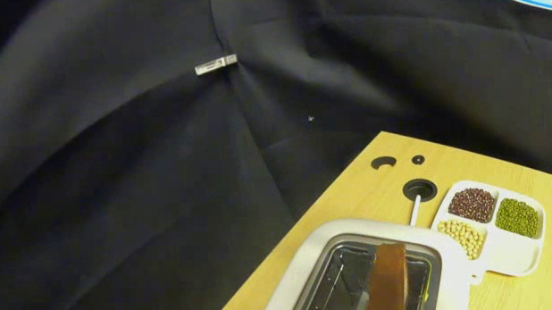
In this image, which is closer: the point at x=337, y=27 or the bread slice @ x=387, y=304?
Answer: the bread slice @ x=387, y=304
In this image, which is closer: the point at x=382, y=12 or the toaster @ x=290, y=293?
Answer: the toaster @ x=290, y=293
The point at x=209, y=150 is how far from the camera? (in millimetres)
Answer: approx. 763 millimetres
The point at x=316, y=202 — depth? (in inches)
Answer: approx. 18.6 inches
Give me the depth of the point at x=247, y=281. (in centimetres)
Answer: approx. 37.2 centimetres
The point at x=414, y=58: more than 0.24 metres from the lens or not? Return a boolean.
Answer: true
